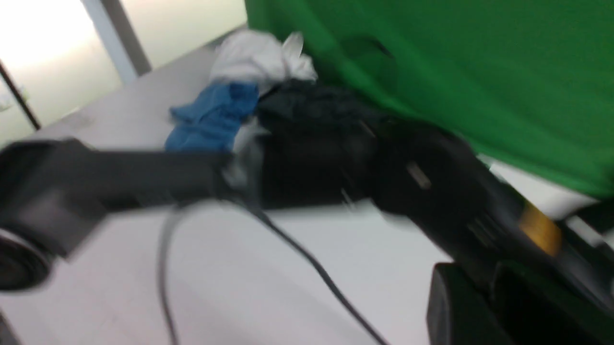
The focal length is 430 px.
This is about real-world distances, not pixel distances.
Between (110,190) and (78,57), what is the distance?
1.166 metres

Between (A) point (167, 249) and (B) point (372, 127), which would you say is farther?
(A) point (167, 249)

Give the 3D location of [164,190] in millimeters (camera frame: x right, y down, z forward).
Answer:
(-96, 6, 278)

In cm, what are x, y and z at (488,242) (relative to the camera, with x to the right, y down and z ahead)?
(10.6, 3.8, 26.8)

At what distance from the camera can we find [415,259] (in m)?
0.621

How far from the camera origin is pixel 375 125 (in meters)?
0.275

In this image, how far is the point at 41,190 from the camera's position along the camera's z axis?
273mm

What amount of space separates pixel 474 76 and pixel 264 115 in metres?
0.403

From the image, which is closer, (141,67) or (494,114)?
(494,114)

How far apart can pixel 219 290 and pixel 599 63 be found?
588mm

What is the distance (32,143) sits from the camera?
32.2 cm

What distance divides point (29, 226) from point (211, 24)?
3.848ft

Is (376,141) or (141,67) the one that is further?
(141,67)

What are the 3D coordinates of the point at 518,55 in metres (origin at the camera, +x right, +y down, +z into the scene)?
(0.288, -0.178, 0.623)

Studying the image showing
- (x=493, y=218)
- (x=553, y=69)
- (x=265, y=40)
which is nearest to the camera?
(x=493, y=218)

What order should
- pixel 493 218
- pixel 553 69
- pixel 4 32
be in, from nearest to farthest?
pixel 493 218 < pixel 553 69 < pixel 4 32

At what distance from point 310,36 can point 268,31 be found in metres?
0.139

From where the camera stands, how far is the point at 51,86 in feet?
4.073

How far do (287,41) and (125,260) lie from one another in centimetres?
53.0

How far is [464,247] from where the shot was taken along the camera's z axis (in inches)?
10.80

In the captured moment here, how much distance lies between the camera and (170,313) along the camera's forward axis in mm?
604

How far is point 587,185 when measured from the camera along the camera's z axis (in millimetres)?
664

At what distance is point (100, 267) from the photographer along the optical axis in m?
0.679
